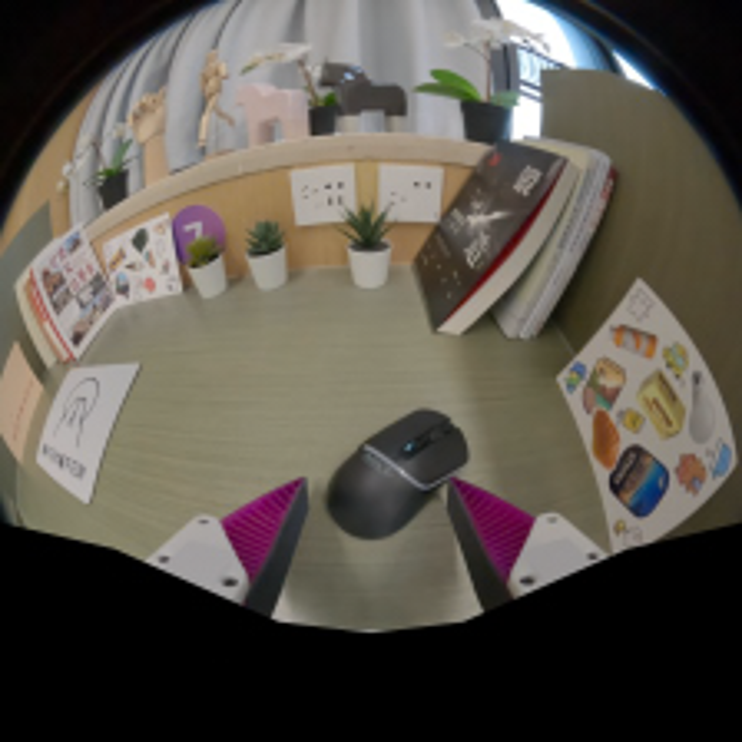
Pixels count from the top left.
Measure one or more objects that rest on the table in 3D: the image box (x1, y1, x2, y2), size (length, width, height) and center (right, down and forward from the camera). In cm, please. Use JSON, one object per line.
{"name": "black computer mouse", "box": [328, 411, 467, 540], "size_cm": [10.2, 5.3, 3.6], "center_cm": [1.9, 7.0, 18.7]}

